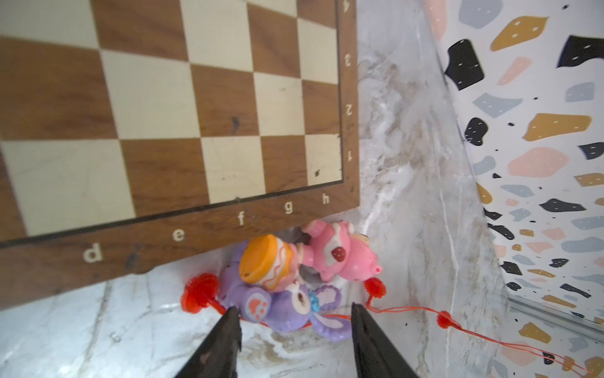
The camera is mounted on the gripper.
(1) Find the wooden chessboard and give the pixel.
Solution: (163,115)
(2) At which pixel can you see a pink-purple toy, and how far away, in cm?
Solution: (280,305), 10.9 cm
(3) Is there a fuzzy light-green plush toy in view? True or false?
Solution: false
